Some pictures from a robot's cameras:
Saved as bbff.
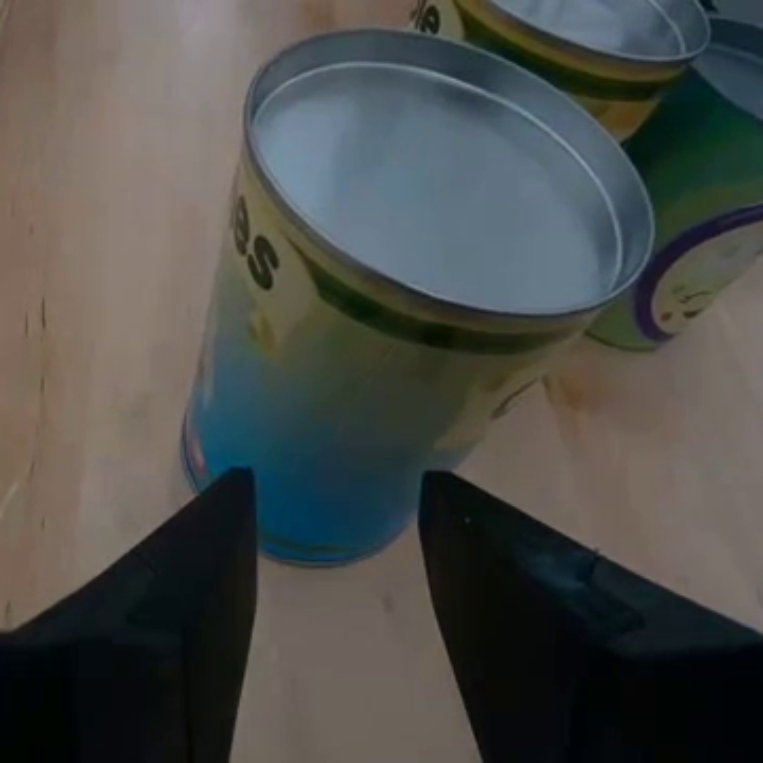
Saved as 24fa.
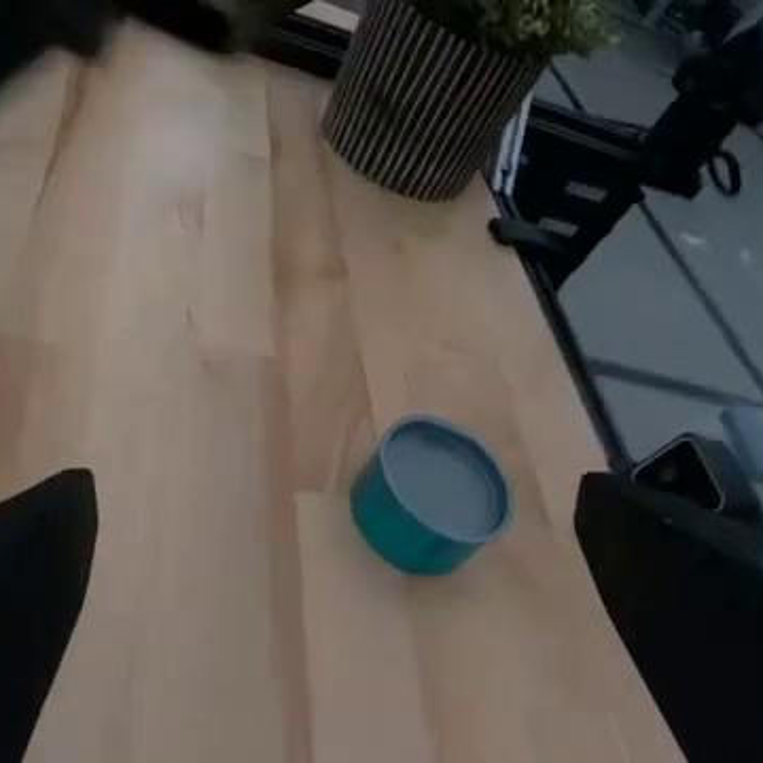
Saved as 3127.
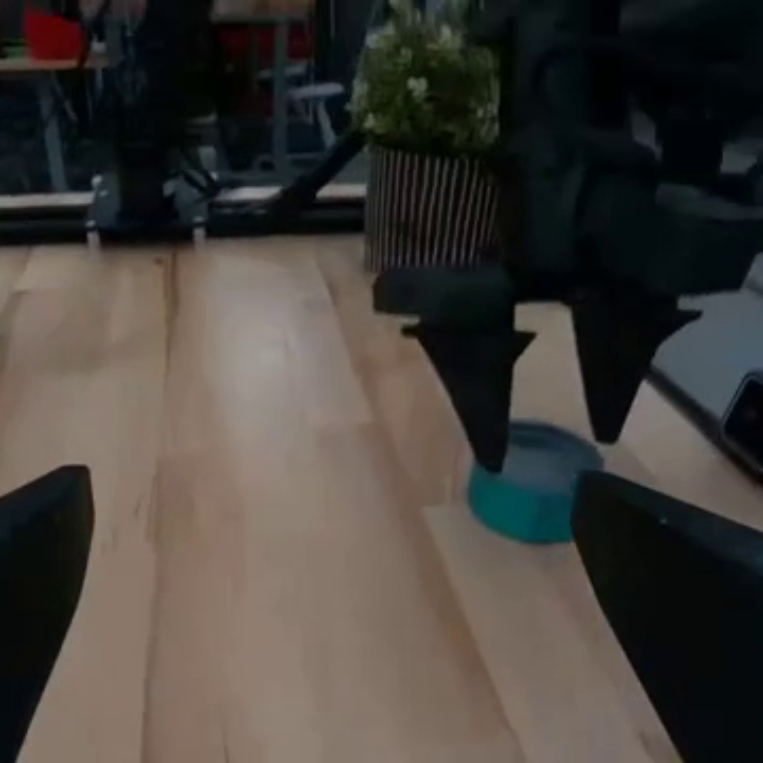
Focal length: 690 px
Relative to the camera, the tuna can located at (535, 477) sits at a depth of 335 mm.
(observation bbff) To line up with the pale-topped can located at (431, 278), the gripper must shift right.
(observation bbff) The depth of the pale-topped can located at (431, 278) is 99 mm.
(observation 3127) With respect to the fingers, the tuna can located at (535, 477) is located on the right.
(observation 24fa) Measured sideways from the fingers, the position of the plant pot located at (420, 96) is 77 mm to the right.
